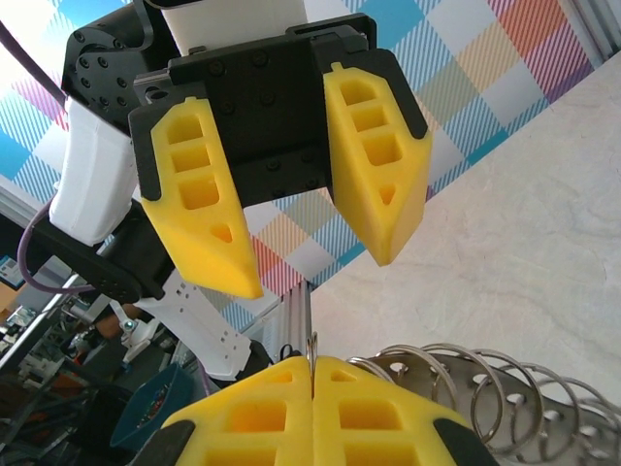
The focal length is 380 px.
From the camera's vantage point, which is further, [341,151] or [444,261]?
[444,261]

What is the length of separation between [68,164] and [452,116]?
0.65m

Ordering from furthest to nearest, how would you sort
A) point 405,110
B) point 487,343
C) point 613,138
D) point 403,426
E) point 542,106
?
point 542,106 → point 613,138 → point 487,343 → point 405,110 → point 403,426

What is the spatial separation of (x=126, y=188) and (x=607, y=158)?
0.58 meters

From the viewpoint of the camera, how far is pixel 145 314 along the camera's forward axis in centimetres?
152.9

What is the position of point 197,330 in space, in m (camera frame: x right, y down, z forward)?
(-0.144, 0.128, 0.505)

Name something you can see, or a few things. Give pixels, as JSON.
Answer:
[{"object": "keyring", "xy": [505, 398]}]

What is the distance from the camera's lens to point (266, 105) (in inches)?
5.89

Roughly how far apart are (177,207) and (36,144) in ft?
2.68

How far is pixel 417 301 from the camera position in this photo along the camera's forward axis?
580mm

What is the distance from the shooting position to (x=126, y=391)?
3319 mm

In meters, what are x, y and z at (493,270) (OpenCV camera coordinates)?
(0.253, 0.049, 0.513)

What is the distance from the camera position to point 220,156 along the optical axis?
114 mm

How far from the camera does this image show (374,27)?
0.514 feet

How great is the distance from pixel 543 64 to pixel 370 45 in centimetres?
69.9

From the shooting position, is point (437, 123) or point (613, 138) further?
point (437, 123)

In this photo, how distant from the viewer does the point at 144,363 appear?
3575mm

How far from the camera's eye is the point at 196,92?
131 mm
